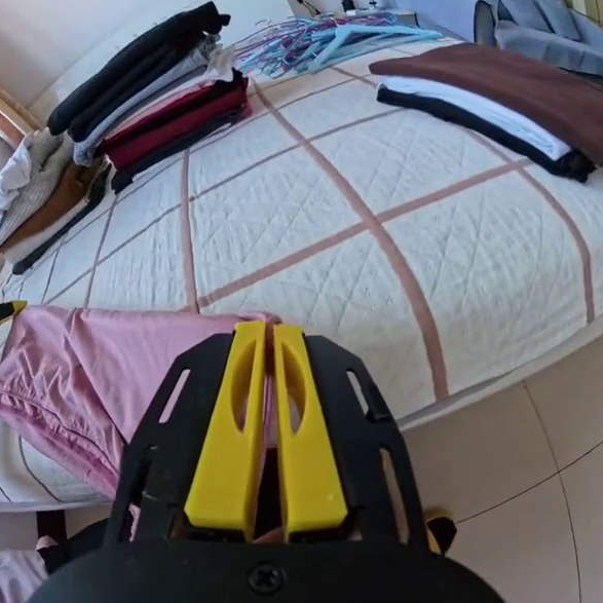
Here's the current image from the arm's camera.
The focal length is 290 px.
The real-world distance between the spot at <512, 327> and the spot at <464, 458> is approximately 19.1 inches.
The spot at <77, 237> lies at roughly 17.3 inches from the camera.
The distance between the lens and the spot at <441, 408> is 8.4 inches.
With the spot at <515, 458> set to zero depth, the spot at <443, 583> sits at -16.9 inches.
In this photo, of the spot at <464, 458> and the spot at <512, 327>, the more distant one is the spot at <464, 458>.
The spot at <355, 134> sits 12.0 inches from the camera.
